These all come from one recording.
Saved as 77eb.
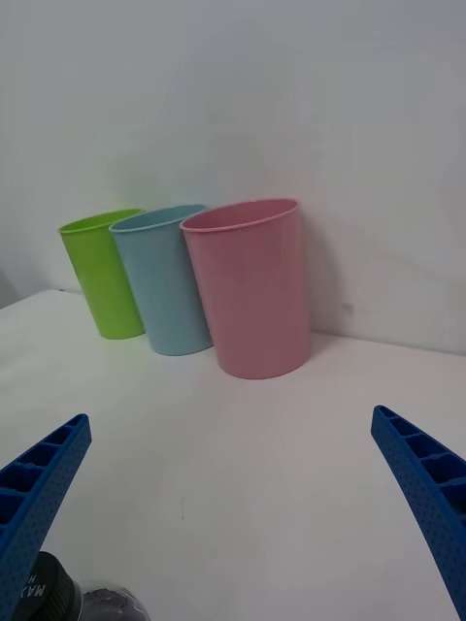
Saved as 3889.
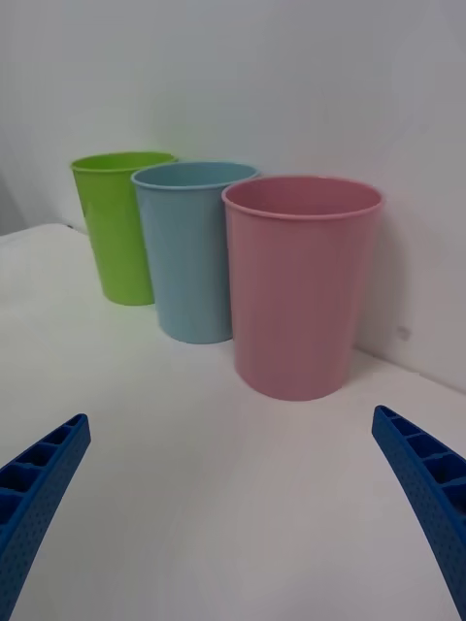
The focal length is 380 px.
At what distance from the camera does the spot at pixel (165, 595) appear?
11.0 in
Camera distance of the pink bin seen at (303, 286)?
14.5 in
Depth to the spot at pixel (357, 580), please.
11.2 in
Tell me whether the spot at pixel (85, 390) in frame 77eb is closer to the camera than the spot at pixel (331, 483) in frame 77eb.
no
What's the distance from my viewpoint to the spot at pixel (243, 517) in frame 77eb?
13.8 in
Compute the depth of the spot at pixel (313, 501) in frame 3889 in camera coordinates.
13.4 in
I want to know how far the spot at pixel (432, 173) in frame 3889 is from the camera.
15.0 in
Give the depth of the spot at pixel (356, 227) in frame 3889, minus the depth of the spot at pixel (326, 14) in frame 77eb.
-3.6 in
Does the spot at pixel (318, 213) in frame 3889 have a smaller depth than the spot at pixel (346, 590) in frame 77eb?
no
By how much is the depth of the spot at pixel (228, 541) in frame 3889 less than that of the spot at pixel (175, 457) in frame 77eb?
4.8 in
